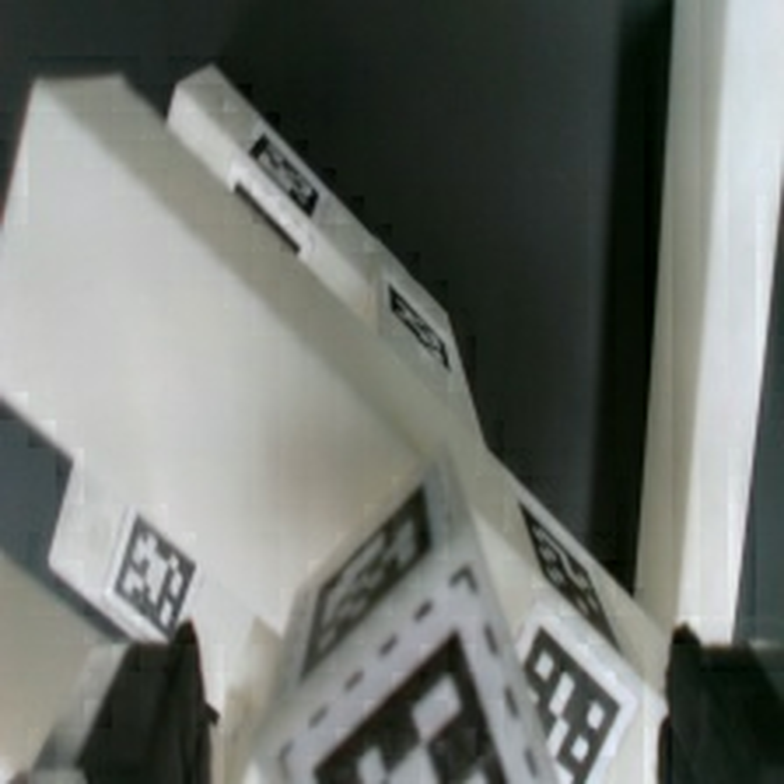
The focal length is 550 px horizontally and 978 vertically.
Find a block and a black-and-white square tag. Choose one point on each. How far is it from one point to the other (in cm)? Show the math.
Block: at (397, 656), depth ≈ 6.1 cm
Black-and-white square tag: at (152, 579), depth ≈ 17.1 cm
Gap in the image plane ≈ 7.8 cm
Depth gap = 17.1 - 6.1 = 11.0 cm
Distance = √(gap in the image plane² + depth gap²) = √(7.8² + 11.0²) = 13.5 cm
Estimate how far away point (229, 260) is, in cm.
9.0
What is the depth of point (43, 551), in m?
0.203
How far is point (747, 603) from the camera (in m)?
0.218
